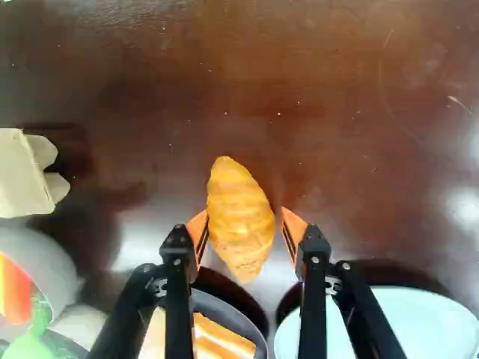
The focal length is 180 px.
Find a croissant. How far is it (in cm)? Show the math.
Pixel: (242, 216)
Endpoints: (209, 219), (274, 219)
Span in the image = 274 − 209 = 65 px
Physical span ≈ 5.9 cm
Depth = focal length × physical span / span in the image = 180 × 5.9 / 65 = 16.3 cm
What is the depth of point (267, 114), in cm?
15.5
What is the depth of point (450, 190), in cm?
15.4
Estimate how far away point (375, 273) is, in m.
0.198
